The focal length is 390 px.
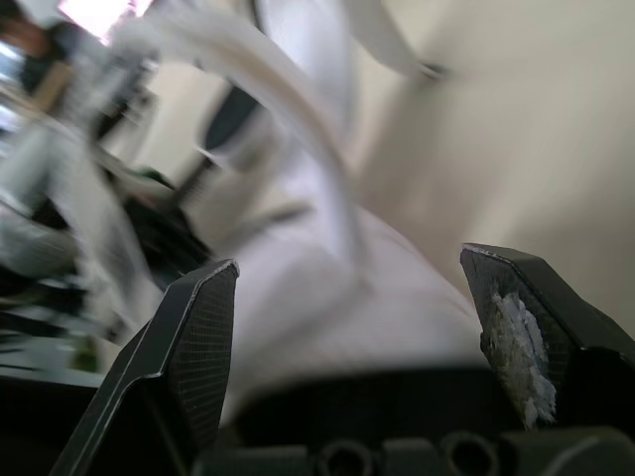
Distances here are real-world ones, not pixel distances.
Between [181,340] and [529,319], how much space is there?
6.1 cm

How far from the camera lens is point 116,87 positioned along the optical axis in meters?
0.19

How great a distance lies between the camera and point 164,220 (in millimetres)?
202

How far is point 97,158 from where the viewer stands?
0.610ft

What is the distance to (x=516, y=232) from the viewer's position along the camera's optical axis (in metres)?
0.13

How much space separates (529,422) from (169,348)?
0.213ft

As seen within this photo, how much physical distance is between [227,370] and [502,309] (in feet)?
0.20

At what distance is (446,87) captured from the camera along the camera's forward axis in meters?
0.19

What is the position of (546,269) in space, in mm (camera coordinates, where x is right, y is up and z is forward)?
(42, -5, 72)

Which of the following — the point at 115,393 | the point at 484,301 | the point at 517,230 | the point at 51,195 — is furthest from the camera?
the point at 51,195

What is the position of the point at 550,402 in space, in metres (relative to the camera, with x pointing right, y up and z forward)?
(0.039, -0.027, 0.065)

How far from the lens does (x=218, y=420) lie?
7.6 cm

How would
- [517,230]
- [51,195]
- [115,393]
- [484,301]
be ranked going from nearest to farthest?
[115,393] < [484,301] < [517,230] < [51,195]

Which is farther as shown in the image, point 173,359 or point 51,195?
point 51,195

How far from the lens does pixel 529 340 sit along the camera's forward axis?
69 mm

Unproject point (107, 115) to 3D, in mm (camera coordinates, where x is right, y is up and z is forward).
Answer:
(-104, 62, 188)

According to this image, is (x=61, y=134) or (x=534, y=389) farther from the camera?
(x=61, y=134)

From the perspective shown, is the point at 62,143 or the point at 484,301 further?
the point at 62,143

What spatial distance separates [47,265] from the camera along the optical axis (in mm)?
297

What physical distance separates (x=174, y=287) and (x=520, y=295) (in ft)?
0.22

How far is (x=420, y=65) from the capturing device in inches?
8.08

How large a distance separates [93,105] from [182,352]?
0.553 ft
